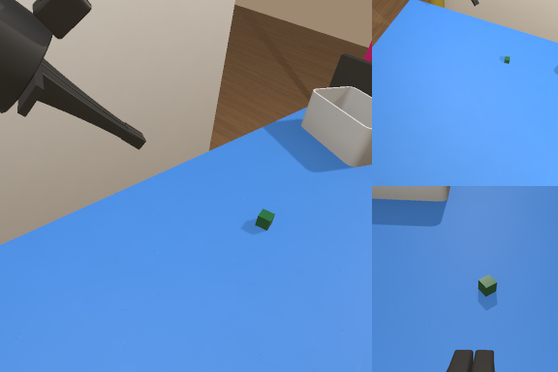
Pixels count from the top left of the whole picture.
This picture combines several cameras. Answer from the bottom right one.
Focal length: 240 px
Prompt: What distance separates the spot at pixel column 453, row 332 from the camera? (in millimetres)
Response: 299

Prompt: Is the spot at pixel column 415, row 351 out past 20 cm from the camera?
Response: yes

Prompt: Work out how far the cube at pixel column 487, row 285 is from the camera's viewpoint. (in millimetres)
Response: 326

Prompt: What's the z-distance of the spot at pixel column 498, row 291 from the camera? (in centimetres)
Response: 34.3

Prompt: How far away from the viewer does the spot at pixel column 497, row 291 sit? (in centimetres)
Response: 34.3

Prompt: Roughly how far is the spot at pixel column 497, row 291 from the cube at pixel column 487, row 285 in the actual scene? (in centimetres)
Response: 2.5

